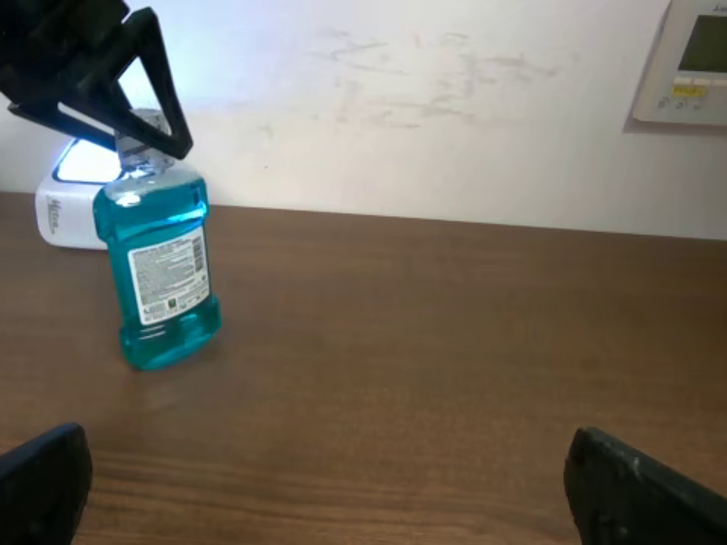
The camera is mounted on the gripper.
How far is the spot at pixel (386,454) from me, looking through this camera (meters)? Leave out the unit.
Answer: 0.305
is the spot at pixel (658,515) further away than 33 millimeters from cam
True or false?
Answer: true
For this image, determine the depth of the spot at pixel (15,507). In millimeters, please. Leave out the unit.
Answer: 69
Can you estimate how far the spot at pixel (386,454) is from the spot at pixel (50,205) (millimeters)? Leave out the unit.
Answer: 404
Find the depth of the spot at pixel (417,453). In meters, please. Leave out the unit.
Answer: 0.309
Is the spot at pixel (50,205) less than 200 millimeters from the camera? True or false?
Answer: false
